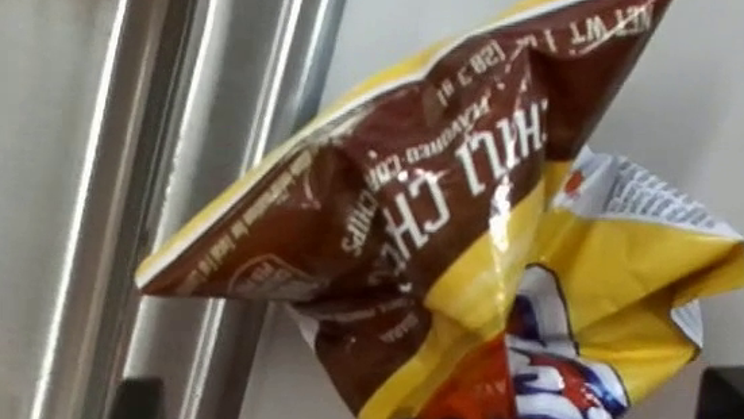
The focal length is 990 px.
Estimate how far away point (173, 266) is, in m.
0.207
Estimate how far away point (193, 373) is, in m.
0.258
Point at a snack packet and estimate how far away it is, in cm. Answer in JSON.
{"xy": [489, 264], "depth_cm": 18.3}
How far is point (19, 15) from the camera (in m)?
0.351
